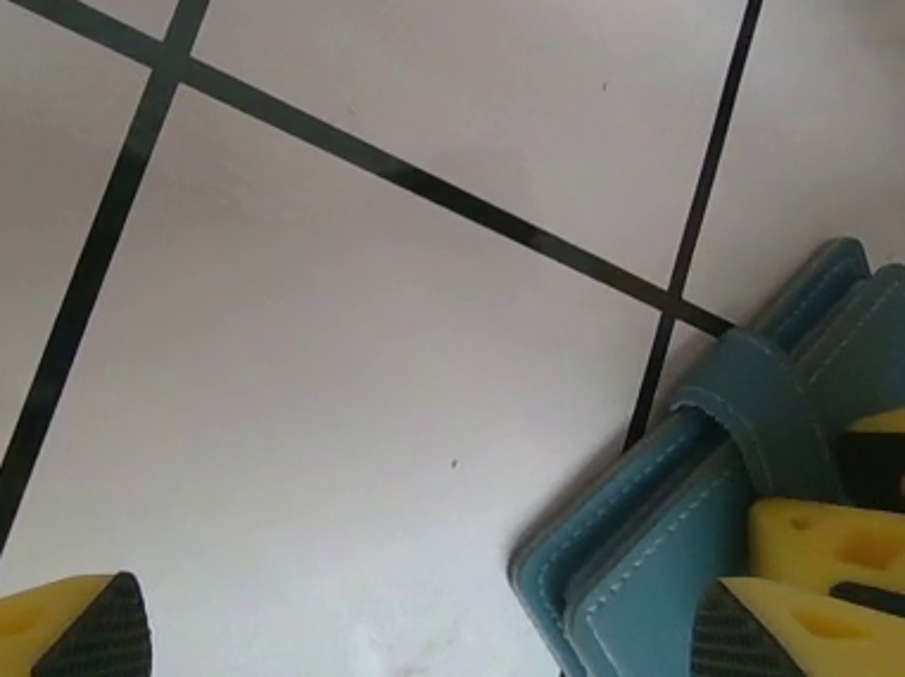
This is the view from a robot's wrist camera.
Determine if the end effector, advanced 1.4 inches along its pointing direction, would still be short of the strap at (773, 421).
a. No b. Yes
b.
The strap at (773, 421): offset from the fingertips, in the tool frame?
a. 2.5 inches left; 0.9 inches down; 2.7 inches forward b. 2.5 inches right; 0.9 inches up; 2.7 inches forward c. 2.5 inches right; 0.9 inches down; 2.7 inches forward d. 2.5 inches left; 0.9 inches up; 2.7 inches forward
c.
